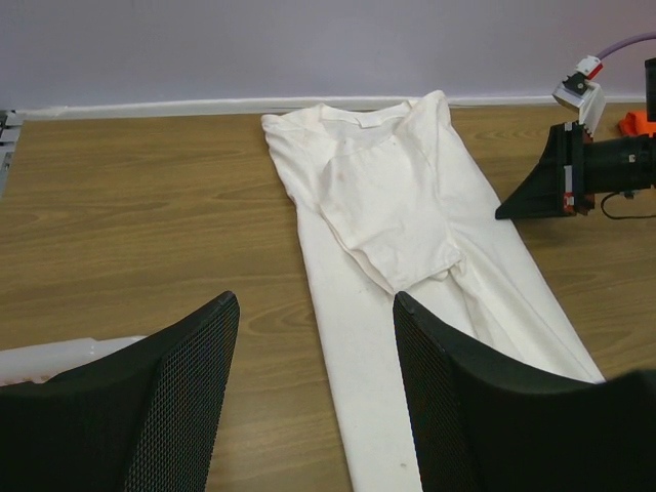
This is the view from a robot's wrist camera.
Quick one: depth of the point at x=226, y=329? 0.132 m
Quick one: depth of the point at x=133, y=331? 0.380 m
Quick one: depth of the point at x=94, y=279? 0.404 m
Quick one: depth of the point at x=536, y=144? 0.598 m
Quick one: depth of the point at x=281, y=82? 0.570 m
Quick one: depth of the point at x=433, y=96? 0.565 m
